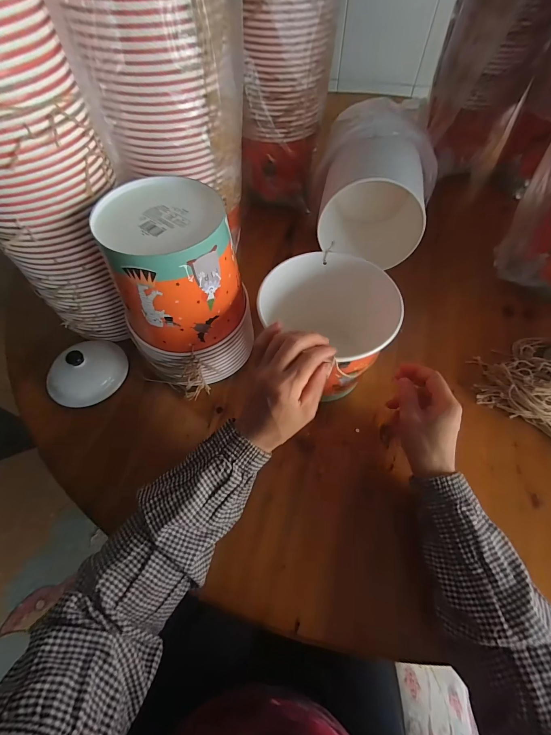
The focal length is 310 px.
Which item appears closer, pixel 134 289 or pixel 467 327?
pixel 134 289

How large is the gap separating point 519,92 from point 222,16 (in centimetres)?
65.1

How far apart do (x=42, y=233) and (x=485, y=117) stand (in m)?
0.82

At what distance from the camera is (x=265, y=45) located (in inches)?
18.06

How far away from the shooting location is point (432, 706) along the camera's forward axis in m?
0.47

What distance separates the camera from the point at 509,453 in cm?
40.0

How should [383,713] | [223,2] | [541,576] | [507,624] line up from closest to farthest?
[507,624], [223,2], [541,576], [383,713]

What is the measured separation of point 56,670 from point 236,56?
575 millimetres

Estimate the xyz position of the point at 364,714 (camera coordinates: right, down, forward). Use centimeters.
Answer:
(11.0, 43.2, 38.8)

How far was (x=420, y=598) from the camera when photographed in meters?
0.32

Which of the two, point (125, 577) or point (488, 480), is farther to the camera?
point (488, 480)

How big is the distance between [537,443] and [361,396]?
0.23 meters

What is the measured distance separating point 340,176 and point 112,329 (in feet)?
1.47

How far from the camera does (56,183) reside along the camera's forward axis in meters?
0.30

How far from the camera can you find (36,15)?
250 millimetres

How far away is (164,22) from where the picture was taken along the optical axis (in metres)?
0.27

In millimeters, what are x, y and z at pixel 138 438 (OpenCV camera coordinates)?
(-186, 96, 424)

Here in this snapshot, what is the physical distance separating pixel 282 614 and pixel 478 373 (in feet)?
1.33

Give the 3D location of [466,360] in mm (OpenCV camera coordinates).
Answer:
(286, -10, 467)

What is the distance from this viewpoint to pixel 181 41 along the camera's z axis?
0.28m

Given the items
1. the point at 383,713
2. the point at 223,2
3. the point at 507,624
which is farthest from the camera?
the point at 383,713

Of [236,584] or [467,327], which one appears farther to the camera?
[467,327]

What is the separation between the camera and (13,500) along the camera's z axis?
1.09 metres
